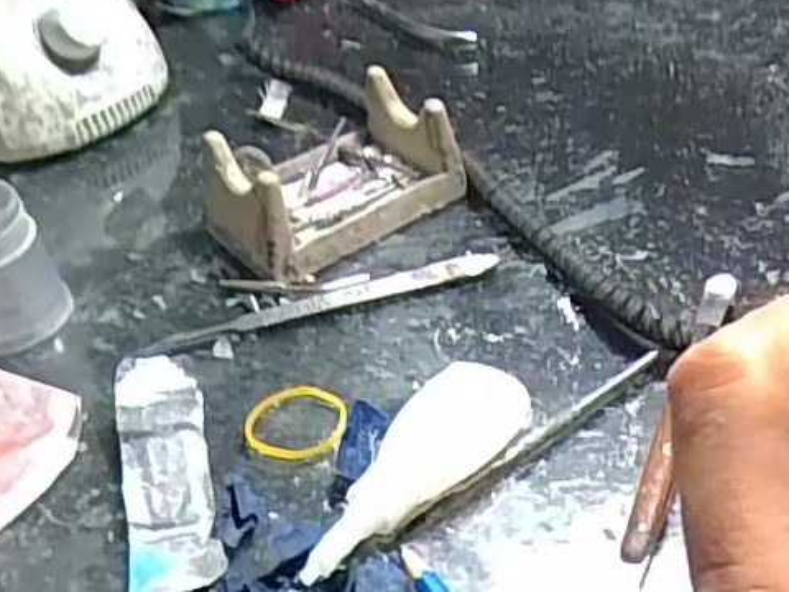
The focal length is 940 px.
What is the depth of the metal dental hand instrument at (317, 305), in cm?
35.5
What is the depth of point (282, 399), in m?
0.306
